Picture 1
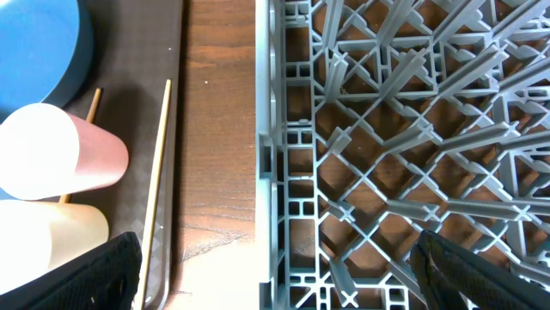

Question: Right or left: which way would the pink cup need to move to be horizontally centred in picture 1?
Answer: right

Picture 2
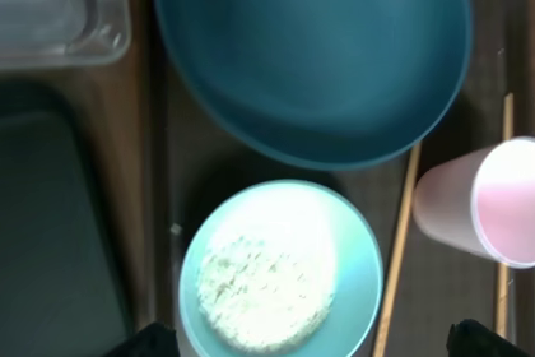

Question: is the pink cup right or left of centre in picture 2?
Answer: right

